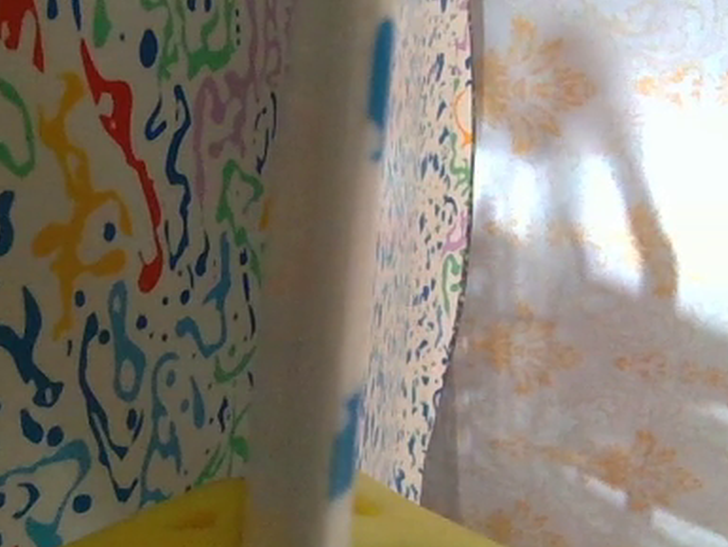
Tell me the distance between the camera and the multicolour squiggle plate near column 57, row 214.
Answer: 10.0 cm.
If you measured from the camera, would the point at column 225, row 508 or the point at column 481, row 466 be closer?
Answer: The point at column 225, row 508.
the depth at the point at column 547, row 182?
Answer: 34.2 cm.
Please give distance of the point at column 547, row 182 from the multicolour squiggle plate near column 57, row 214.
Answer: 27.4 cm.
